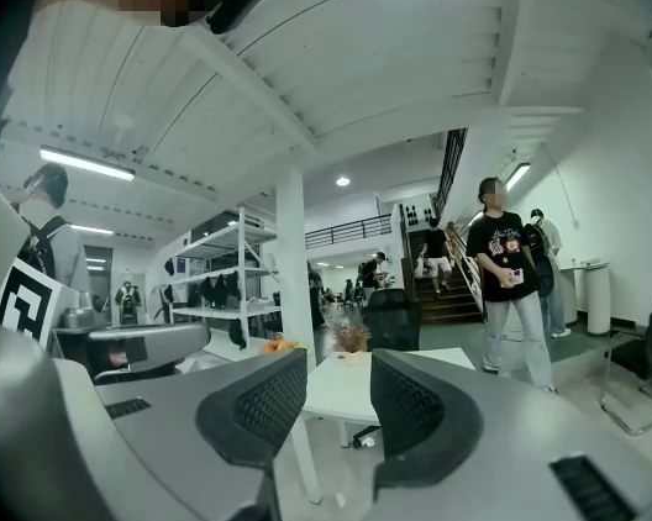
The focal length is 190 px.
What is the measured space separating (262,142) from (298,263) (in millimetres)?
1427

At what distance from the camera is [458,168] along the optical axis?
271.2 cm

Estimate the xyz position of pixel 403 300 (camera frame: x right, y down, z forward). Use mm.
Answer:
(624, 331, 1425)

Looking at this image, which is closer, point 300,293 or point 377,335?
point 377,335

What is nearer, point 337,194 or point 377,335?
point 377,335

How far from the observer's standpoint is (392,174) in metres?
6.399

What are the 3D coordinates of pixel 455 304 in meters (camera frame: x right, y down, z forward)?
(2.390, 0.838, 2.979)

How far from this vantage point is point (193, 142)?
1627 millimetres

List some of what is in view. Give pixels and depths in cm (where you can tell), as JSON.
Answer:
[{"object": "black shirt", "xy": [506, 253]}, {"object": "table", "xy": [340, 391], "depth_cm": 70.2}, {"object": "small potted plant", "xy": [351, 337], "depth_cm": 92.5}]

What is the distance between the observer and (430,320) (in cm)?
289.2

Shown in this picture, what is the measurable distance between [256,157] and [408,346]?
2590 millimetres

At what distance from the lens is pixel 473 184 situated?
2.826m

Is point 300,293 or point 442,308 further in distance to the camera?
point 442,308

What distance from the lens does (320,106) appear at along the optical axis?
145.7 centimetres

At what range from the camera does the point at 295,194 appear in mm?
2034

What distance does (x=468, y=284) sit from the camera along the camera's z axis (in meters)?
3.159

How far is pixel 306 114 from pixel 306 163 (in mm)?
556

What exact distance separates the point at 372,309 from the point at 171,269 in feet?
9.114
